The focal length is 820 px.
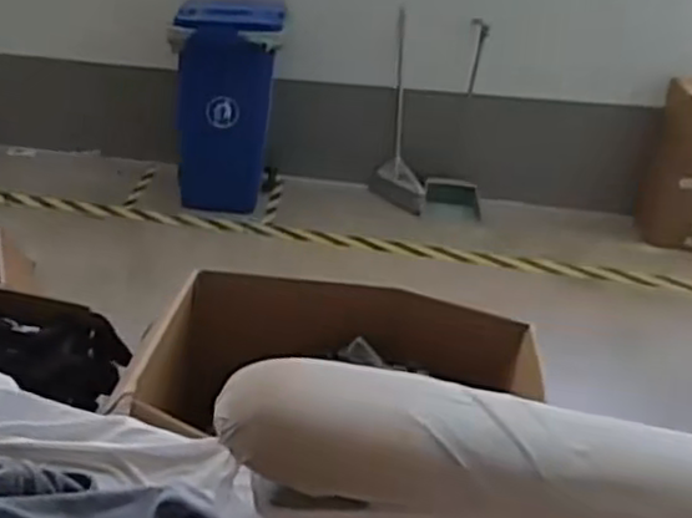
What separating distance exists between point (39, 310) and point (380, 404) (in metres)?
1.081

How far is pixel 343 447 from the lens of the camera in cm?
85.0

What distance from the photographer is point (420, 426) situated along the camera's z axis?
2.836 ft

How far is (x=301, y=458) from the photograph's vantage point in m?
0.851

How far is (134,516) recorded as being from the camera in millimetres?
903

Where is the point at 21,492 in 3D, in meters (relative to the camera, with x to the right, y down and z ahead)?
(-0.339, 0.252, 0.820)

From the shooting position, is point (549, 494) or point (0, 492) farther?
point (549, 494)

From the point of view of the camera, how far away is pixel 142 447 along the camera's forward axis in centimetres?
103.3

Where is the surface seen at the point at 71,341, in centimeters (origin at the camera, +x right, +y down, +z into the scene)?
(-57.6, 18.3, 166.6)

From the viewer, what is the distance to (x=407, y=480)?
864 mm

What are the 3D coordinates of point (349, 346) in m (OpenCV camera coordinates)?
(-0.005, 0.177, 1.700)

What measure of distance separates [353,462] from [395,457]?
4.1cm

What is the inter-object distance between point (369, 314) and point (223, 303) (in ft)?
0.947

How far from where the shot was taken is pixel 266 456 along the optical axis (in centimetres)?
85.4

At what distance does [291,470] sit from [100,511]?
22.0 centimetres

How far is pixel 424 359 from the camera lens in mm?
1698

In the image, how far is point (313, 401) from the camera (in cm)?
85.2

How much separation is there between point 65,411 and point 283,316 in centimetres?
69.5

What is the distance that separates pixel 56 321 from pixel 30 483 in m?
0.898
